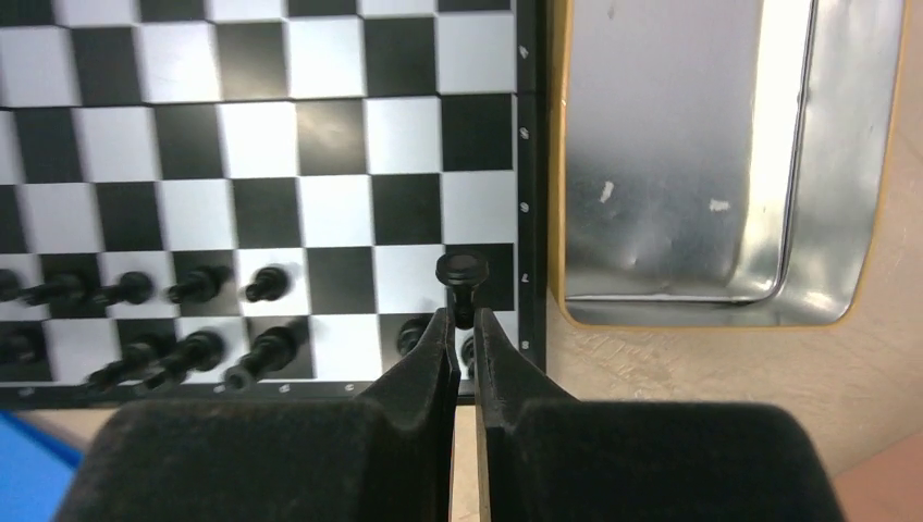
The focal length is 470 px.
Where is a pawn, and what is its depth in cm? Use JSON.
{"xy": [133, 290], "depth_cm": 21.2}
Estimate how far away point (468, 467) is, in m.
0.249
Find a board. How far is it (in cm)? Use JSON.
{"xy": [242, 135], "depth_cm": 20.4}
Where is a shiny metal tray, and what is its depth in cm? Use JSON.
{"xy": [725, 95], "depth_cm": 21.2}
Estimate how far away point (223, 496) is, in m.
0.030
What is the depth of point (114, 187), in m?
0.209
